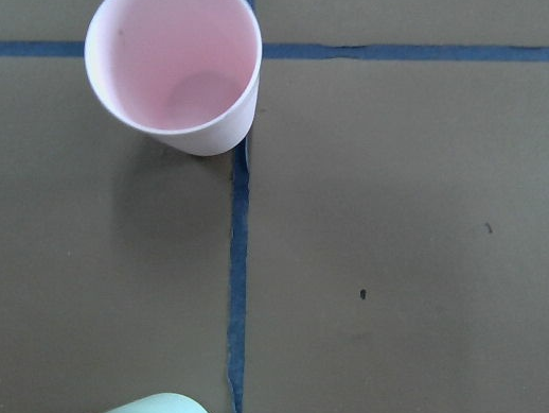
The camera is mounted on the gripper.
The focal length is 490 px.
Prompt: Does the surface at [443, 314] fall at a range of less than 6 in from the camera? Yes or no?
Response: No

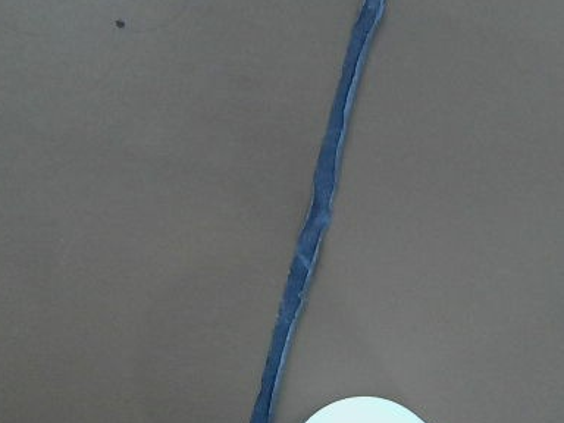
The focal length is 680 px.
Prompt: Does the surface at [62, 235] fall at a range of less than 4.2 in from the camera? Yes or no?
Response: No

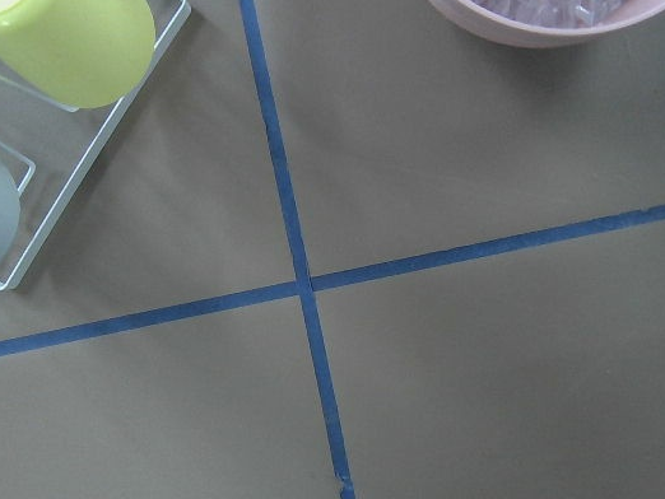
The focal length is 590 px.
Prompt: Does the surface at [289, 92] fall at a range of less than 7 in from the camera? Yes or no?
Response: No

